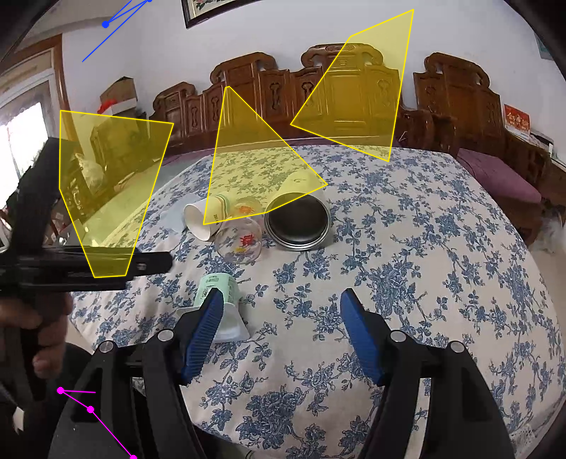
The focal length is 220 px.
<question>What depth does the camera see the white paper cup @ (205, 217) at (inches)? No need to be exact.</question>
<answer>14 in</answer>
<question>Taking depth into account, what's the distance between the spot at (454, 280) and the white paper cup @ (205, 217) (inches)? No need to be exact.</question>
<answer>16 in</answer>
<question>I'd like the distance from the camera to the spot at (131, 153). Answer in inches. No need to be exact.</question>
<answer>62 in</answer>
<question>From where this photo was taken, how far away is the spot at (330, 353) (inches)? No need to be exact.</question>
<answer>8 in</answer>
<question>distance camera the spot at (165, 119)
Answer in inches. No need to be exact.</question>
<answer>63 in</answer>
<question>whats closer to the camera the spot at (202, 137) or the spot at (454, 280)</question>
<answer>The spot at (454, 280)</answer>
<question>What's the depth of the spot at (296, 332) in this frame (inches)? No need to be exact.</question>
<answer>9 in</answer>
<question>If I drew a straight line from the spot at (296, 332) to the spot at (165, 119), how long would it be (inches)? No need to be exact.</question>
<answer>84 in</answer>
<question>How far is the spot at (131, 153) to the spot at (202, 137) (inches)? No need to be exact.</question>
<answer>31 in</answer>
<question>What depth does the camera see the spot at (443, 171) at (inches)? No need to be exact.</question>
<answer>19 in</answer>
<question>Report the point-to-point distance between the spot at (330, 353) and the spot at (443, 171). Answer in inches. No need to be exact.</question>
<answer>23 in</answer>
